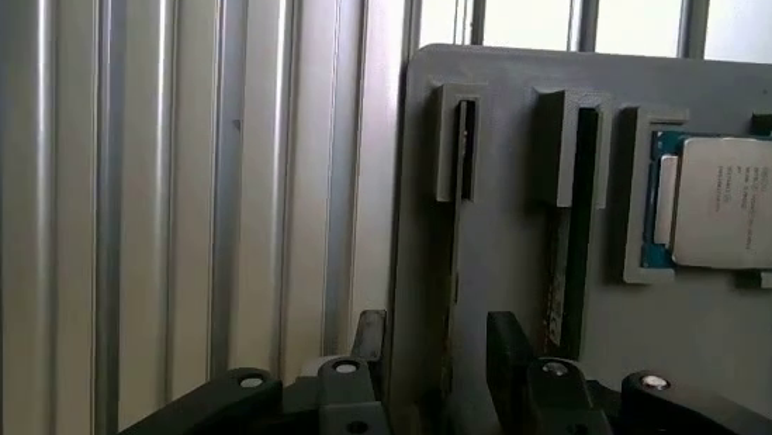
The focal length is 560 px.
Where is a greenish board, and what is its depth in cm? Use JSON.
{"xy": [561, 275], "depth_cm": 18.0}
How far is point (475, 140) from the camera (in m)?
0.165
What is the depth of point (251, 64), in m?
0.191
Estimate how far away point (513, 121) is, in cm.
18.7
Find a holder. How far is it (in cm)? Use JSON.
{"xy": [678, 331], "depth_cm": 19.5}
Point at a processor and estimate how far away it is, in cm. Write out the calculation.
Location: (727, 197)
Edges: (723, 268), (729, 136)
Apparent size = sqrt((729 - 723)^2 + (268 - 136)^2) = 132 px
Actual size ≈ 4.3 cm
Depth = focal length * actual size / apparent size = 560 * 4.3 / 132 = 18.2 cm
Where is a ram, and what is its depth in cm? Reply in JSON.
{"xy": [466, 151], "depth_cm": 16.9}
